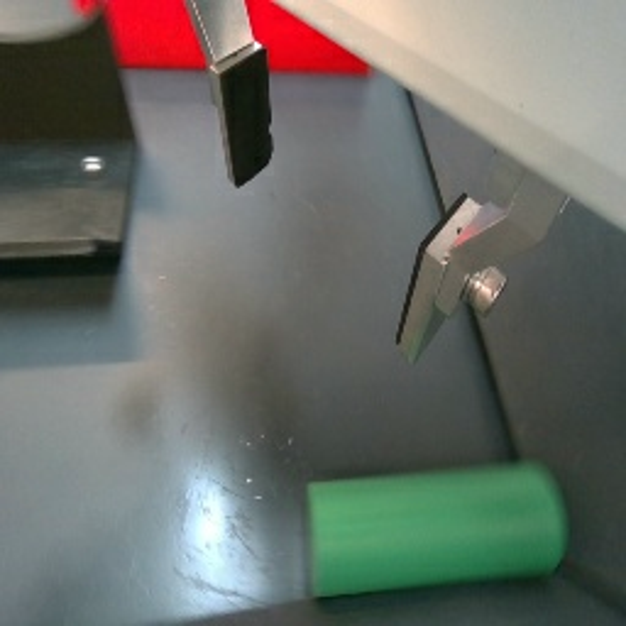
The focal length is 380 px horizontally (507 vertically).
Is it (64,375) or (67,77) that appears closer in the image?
(64,375)

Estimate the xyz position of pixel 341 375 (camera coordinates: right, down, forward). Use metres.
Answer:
(0.019, 0.025, 0.204)

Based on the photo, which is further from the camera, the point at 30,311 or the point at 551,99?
the point at 30,311

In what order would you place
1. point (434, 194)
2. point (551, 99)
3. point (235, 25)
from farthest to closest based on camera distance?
point (434, 194), point (235, 25), point (551, 99)

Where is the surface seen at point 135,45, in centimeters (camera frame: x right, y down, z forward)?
(-13.2, -15.6, 29.3)

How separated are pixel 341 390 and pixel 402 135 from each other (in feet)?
0.57

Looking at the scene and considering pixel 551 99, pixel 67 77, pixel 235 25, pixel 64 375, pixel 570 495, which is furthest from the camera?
pixel 67 77

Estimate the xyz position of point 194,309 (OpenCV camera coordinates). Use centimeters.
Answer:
(-6.3, -0.2, 21.4)

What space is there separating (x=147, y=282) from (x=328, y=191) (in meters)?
0.12

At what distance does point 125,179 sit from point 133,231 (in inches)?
1.12

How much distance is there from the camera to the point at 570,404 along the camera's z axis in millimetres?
174

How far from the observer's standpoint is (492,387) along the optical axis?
0.679ft

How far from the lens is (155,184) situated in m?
0.25

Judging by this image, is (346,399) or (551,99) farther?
(346,399)

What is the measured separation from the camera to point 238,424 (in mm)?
189

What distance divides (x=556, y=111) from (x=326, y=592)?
0.14m

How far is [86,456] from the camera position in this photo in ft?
0.58

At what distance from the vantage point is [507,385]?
0.643ft

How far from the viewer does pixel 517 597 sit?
151mm

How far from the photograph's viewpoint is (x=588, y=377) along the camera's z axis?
0.564 feet

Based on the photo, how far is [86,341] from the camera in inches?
7.91

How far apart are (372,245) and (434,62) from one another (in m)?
0.17

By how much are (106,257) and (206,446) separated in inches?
4.20
